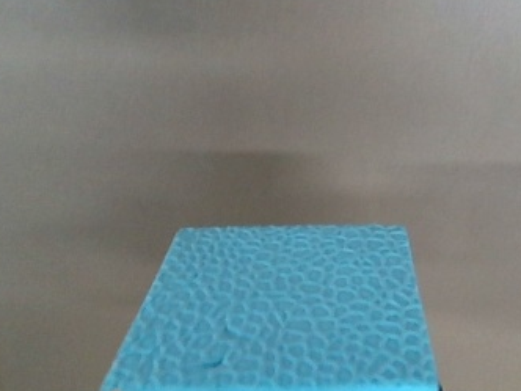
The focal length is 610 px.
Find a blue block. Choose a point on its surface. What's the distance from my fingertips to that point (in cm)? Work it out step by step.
Where the fingertips would meet: pixel (292, 357), depth ≈ 16.4 cm
Blue block: pixel (270, 383), depth ≈ 10.3 cm
Ahead = object depth - fingertip depth = 10.3 - 16.4 = -6.1 cm
Right of the fingertips ≈ 0.0 cm
Down from the fingertips ≈ -1.8 cm
Distance = √(ahead² + right² + down²) = √((-6.1)² + 0.0² + (-1.8)²) = 6.4 cm
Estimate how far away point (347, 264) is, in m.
0.137
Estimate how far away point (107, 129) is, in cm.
24.3
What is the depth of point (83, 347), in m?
0.275
